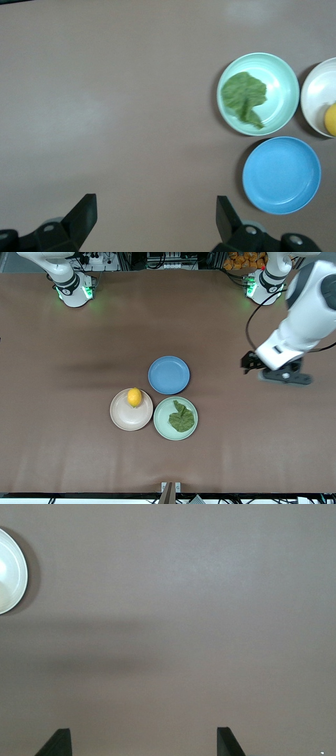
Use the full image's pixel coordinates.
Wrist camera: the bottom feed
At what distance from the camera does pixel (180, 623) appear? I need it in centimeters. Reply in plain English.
The camera sees pixel (180, 623) at a depth of 57.6 centimetres.
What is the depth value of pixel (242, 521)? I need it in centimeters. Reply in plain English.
The camera is separated from pixel (242, 521) by 54.5 centimetres.
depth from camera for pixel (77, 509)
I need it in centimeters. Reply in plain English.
Pixel (77, 509) sits 53.2 centimetres from the camera.
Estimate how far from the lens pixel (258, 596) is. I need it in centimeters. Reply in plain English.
Relative to the camera, pixel (258, 596) sits at a depth of 57.1 centimetres.
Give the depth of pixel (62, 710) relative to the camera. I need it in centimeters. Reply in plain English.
Seen from the camera, pixel (62, 710) lies at a depth of 60.1 centimetres.
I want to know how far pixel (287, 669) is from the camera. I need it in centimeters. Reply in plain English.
The estimated depth of pixel (287, 669) from the camera is 60.0 centimetres.
